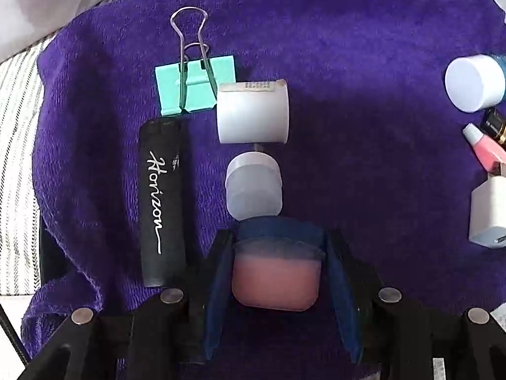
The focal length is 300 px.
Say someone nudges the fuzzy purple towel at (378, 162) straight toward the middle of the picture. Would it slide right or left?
left
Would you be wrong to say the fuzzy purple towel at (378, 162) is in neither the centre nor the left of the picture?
no
